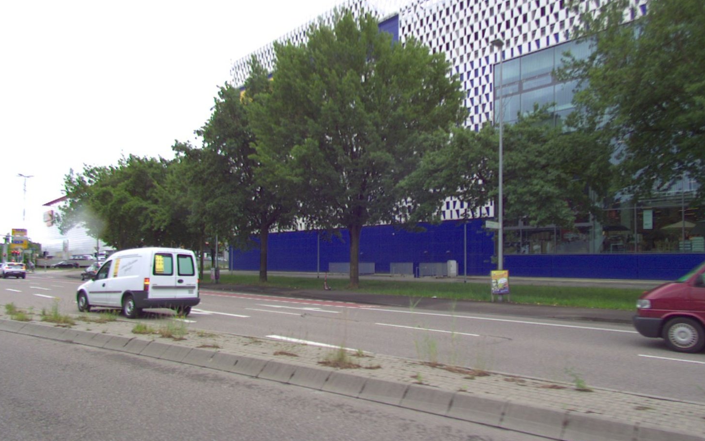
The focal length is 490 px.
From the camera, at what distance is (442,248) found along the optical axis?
139 ft

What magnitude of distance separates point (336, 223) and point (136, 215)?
25.7 metres

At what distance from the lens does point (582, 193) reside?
24492 mm

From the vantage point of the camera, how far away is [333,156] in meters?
29.0

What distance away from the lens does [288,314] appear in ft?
49.3

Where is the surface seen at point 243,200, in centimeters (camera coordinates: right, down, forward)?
(-758, -129, 3395)

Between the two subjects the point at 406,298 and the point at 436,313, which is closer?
the point at 436,313

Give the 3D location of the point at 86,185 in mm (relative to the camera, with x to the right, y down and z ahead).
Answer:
(-31020, -3883, 57533)

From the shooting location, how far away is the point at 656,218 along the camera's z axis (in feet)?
130

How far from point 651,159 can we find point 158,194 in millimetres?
37271

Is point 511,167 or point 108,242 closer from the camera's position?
point 511,167

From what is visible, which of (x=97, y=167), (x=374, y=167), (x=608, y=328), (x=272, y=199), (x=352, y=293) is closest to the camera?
(x=608, y=328)

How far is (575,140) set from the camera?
772 inches

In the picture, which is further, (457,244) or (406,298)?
(457,244)

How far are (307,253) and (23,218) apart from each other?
158 ft

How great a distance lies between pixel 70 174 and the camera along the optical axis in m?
56.4

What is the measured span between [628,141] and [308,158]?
14.7 m

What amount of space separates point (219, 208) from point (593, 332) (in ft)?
96.2

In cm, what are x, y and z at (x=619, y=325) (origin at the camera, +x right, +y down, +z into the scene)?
(719, 274, 1282)

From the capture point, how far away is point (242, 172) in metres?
39.4

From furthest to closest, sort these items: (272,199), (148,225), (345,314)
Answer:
(148,225), (272,199), (345,314)

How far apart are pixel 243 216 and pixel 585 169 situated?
72.1ft

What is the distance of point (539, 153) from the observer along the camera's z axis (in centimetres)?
2110
